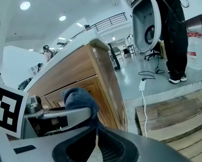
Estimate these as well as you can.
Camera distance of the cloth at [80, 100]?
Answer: Around 14 centimetres.
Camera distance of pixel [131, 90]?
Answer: Around 71 centimetres.
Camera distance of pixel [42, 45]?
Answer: Around 374 centimetres.
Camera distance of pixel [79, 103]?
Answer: Around 13 centimetres.
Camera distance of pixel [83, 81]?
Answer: Around 18 centimetres.
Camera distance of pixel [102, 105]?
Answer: Around 20 centimetres.
